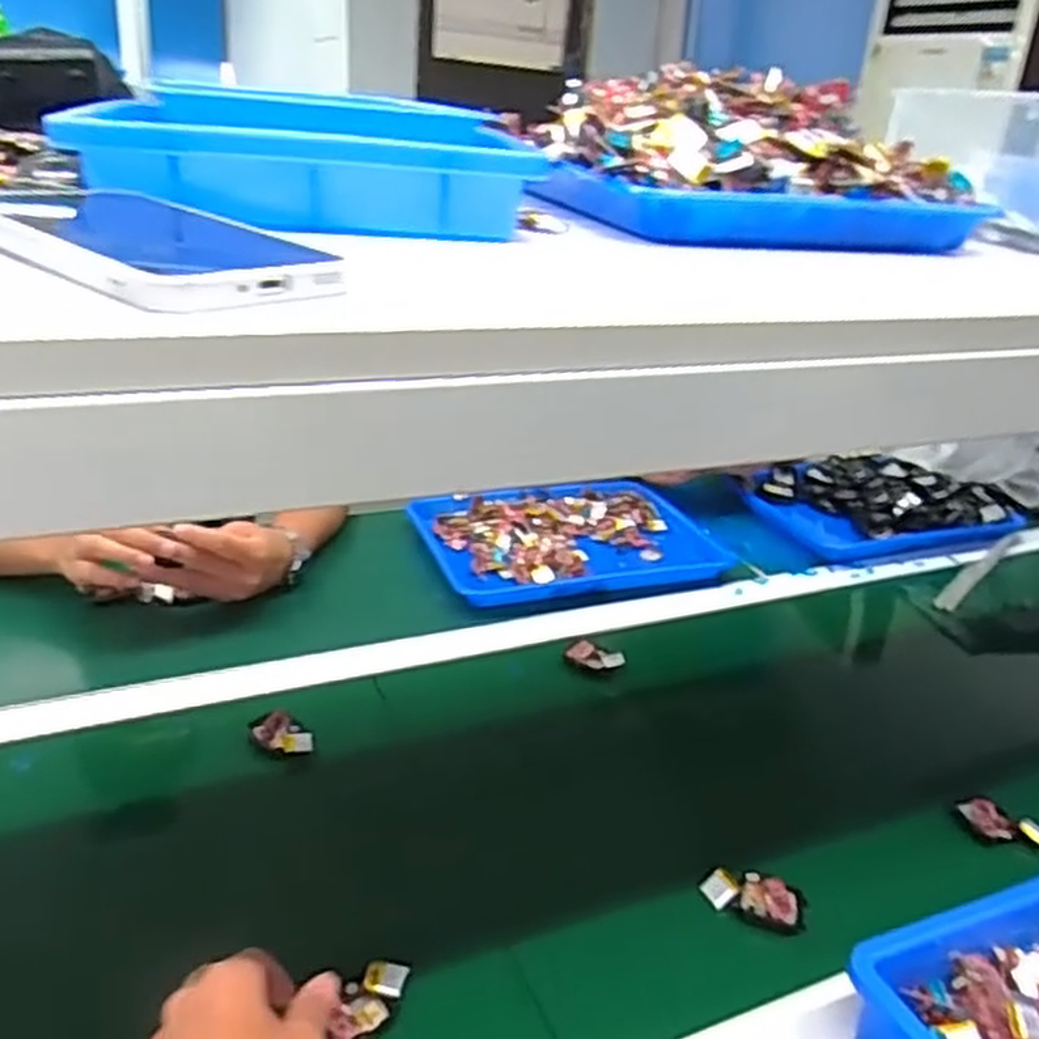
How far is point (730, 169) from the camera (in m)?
0.523
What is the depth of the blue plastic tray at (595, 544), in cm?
106.2
